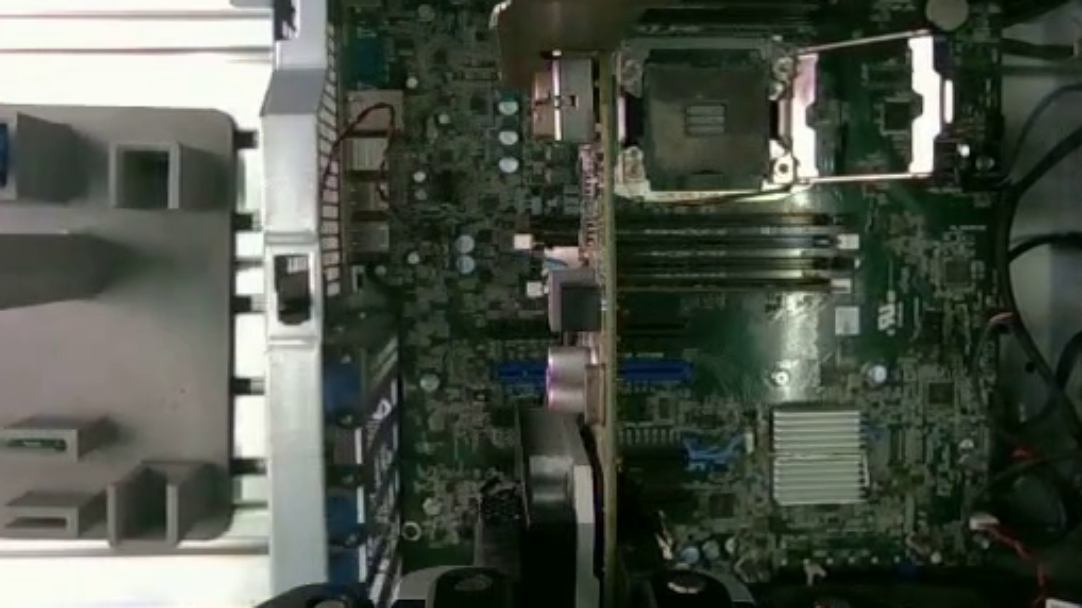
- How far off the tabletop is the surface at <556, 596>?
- It's 263 millimeters up.
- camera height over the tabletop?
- The camera is at 393 millimeters.
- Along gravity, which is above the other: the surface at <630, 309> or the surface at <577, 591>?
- The surface at <577, 591> is higher.
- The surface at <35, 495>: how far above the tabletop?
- Its height is 15 millimeters.
